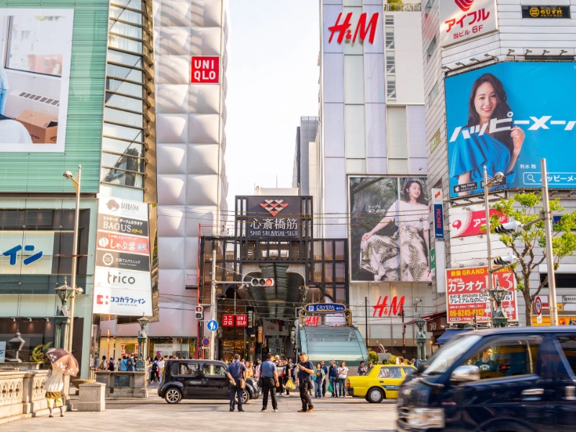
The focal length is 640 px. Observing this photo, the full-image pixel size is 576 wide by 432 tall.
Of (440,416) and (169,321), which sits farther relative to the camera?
(169,321)

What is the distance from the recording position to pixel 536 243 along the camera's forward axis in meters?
41.3

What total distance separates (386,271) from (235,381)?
4086 centimetres

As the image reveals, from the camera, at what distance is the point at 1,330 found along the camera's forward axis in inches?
1345

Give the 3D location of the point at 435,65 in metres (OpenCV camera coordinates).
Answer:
(11.23, -11.39, 48.59)

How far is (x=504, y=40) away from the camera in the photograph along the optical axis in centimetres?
4344

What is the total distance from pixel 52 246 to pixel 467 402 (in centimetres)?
3173

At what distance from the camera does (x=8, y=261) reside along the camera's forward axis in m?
35.0

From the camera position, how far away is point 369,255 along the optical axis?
2361 inches

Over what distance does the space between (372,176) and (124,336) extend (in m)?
27.6

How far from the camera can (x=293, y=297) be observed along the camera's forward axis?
7175cm

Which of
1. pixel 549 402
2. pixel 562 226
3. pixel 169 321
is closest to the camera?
pixel 549 402

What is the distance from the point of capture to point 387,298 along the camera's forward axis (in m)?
60.6

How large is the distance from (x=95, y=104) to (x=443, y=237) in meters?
25.3

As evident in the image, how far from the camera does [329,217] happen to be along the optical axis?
6269cm

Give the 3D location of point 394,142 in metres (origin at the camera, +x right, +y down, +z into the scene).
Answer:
(10.82, -7.52, 65.25)

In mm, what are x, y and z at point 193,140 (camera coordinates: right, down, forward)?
(-8499, -6754, 57469)

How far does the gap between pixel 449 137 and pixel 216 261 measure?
23350 millimetres

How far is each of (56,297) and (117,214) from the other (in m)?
5.81

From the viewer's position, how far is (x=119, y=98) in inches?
1532

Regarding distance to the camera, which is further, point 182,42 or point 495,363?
point 182,42

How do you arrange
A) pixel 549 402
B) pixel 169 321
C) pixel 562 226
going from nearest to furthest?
pixel 549 402, pixel 562 226, pixel 169 321

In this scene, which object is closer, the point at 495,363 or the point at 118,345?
the point at 495,363
